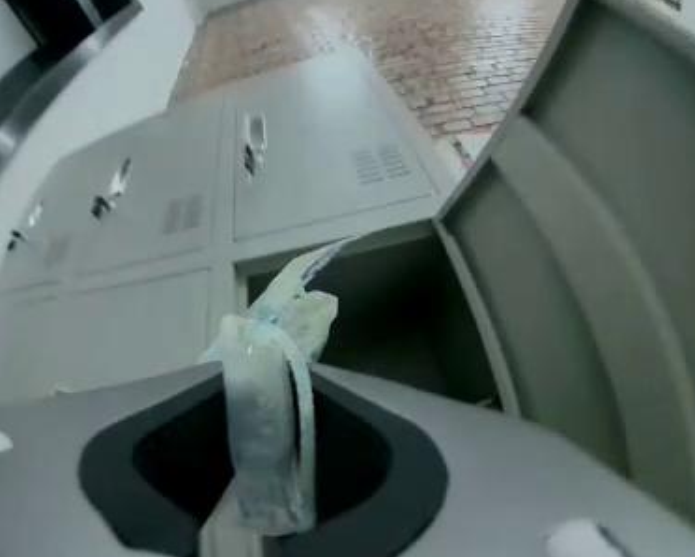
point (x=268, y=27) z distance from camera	1550 mm
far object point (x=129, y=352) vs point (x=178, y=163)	point (x=178, y=163)
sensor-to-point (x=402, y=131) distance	374 mm
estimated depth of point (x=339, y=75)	452 mm
